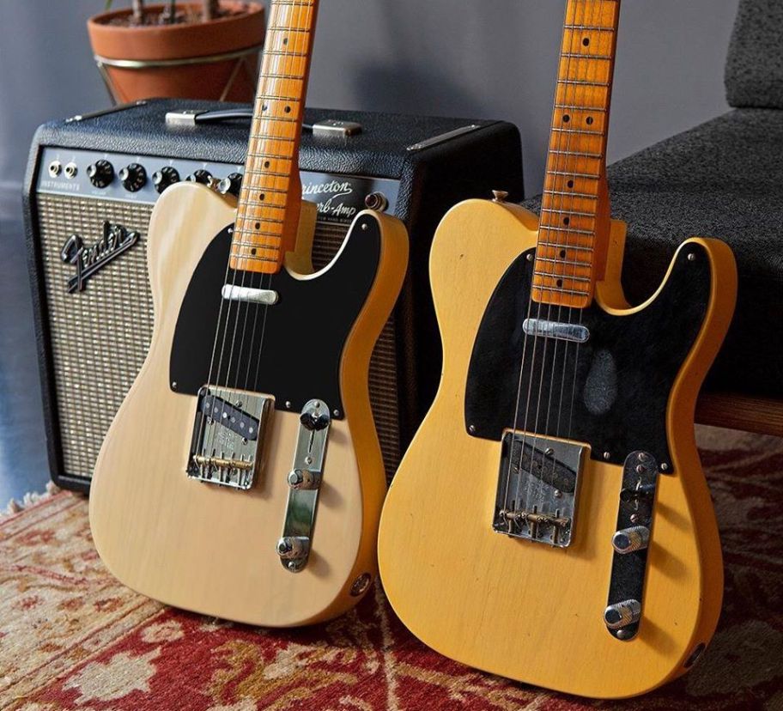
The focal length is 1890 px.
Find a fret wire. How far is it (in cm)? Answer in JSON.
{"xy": [561, 276], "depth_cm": 166.8}
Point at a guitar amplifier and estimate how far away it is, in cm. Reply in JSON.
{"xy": [121, 209], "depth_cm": 197.8}
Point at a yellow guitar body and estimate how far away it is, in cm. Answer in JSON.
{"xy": [526, 575], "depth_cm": 169.3}
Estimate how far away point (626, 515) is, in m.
1.648
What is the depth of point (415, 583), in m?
1.744
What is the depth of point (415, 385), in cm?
186.9
